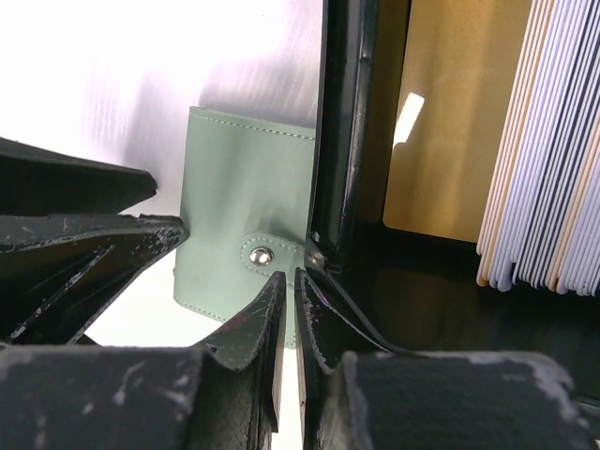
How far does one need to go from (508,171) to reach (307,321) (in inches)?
2.64

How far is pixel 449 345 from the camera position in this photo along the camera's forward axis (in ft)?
0.303

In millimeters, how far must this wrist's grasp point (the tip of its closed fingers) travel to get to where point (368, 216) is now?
41

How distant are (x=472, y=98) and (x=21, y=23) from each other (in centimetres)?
24.8

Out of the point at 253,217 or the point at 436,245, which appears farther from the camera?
the point at 253,217

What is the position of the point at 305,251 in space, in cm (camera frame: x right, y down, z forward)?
(0.2, 0.9, 14.4)

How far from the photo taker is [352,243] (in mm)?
124

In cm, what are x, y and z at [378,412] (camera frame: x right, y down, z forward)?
(0.7, 1.6, 3.1)

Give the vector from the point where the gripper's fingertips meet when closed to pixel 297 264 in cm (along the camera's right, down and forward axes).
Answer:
(0.3, -0.5, 0.7)

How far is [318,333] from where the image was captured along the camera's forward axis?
8.5 centimetres

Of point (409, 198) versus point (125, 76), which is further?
point (125, 76)

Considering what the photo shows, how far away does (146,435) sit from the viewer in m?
0.029

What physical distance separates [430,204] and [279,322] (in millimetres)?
71

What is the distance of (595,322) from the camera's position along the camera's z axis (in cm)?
9.8

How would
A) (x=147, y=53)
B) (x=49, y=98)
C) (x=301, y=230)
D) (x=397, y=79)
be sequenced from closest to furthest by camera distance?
(x=397, y=79)
(x=301, y=230)
(x=147, y=53)
(x=49, y=98)

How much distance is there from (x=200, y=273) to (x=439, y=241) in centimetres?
11.9

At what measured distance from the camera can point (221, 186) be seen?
6.73 inches

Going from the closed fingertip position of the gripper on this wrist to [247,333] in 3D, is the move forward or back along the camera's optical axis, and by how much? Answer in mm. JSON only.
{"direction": "back", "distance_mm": 65}

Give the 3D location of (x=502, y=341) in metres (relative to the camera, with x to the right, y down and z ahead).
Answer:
(0.052, 0.029, 0.094)

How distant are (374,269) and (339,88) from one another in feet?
0.201

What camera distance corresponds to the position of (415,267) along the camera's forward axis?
0.129m

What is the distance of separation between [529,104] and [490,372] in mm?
85

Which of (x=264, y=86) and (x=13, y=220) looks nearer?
(x=13, y=220)

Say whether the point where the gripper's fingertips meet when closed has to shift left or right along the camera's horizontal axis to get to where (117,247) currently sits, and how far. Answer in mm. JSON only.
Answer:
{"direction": "left", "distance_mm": 75}

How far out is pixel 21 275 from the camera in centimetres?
13.6

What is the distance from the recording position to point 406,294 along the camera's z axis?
113 millimetres

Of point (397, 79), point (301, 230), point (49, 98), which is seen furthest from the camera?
point (49, 98)
